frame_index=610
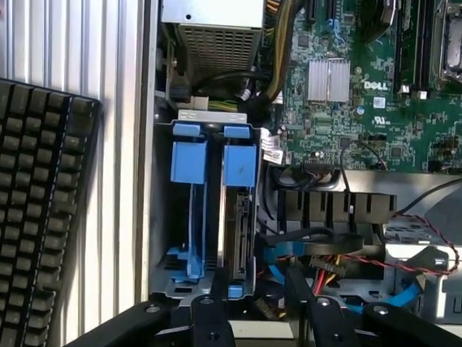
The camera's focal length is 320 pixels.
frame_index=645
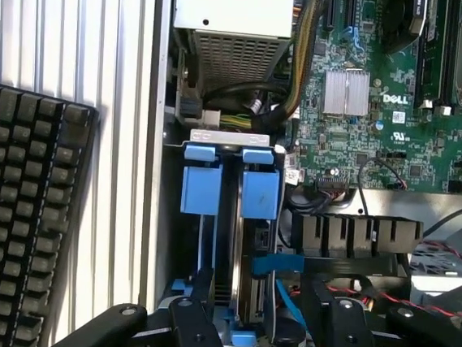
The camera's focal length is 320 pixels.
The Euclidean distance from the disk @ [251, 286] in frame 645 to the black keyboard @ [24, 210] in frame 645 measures 23 cm.
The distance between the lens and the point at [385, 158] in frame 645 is 33 cm.
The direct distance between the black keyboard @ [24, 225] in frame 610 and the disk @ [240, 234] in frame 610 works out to 25 cm.
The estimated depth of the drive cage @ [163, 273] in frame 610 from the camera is 24 cm.
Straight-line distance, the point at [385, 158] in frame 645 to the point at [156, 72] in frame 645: 26 cm.
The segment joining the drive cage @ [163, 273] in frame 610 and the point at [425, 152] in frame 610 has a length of 31 cm.
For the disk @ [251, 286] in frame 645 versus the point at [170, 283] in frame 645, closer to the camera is the disk @ [251, 286] in frame 645.
